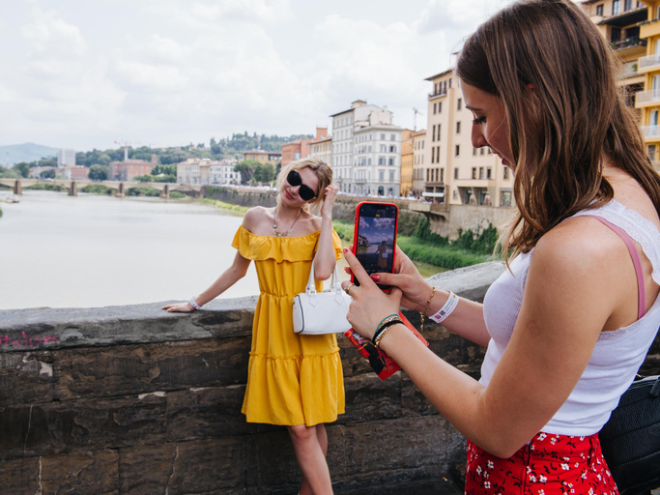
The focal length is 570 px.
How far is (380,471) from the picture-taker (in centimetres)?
202

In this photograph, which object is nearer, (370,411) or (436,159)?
(370,411)

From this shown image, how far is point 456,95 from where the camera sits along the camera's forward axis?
3116cm

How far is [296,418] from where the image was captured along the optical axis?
5.57 ft

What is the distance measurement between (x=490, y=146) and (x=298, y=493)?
153 centimetres

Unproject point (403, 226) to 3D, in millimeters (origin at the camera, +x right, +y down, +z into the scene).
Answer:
(3574, -1012, 27766)

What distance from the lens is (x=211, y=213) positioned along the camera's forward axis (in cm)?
2951

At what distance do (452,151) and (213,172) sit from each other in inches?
1532

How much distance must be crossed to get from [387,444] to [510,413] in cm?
140

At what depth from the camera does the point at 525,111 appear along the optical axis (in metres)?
0.72

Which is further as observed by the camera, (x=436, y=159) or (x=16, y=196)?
(x=16, y=196)

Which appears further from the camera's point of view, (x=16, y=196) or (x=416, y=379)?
(x=16, y=196)

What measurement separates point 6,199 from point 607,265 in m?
46.0

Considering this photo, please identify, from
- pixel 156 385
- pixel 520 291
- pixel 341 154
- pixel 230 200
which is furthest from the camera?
pixel 341 154

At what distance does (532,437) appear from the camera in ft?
2.57

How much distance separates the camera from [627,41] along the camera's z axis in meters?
22.9

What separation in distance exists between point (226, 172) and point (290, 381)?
5731cm

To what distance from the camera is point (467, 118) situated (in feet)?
96.4

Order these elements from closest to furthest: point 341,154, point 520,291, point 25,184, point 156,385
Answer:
point 520,291, point 156,385, point 341,154, point 25,184

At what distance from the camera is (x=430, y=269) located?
80.2 ft

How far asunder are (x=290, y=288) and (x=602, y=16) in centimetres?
2757

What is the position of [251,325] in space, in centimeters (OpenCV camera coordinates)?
(-25, 25, 186)

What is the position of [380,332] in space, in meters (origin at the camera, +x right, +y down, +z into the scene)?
(0.08, 0.13, 0.86)
